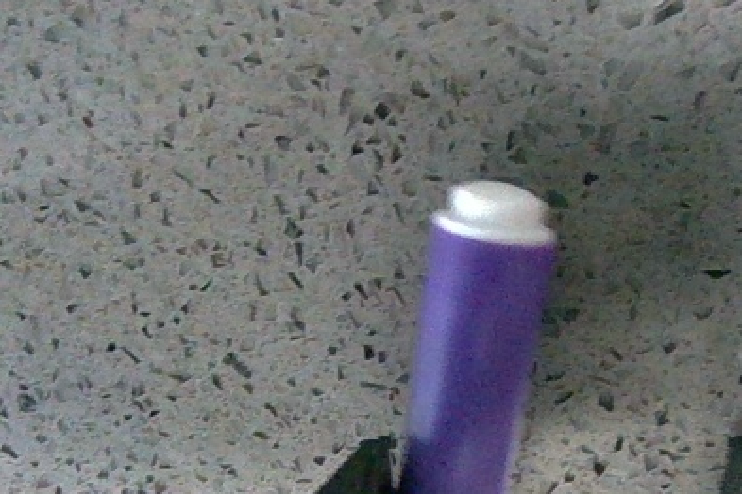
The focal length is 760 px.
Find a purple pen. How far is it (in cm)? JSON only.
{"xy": [491, 257], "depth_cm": 9.0}
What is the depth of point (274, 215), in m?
0.106
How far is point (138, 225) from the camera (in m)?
0.110
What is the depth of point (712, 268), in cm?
9.6
